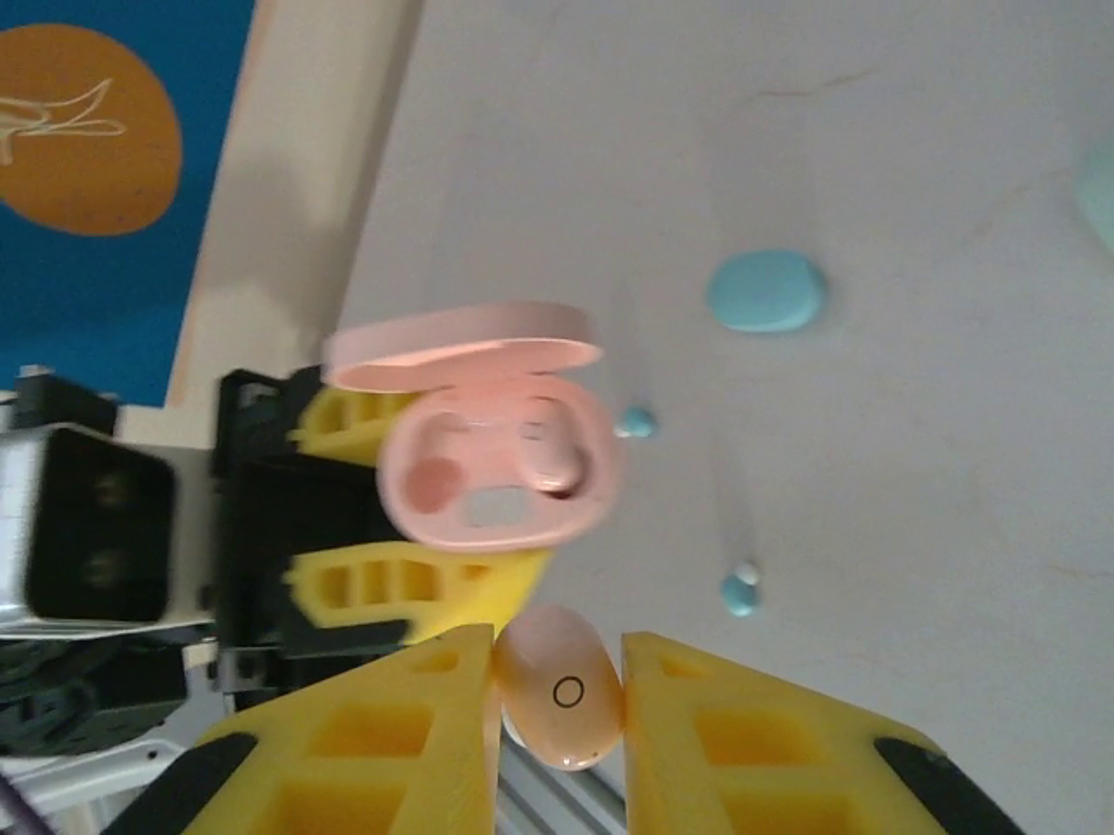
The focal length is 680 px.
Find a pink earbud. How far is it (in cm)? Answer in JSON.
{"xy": [550, 460], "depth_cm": 15.0}
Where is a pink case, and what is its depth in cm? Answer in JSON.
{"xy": [484, 357], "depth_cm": 14.2}
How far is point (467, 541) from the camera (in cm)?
15.6
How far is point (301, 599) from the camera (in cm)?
17.2
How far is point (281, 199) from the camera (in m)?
0.683
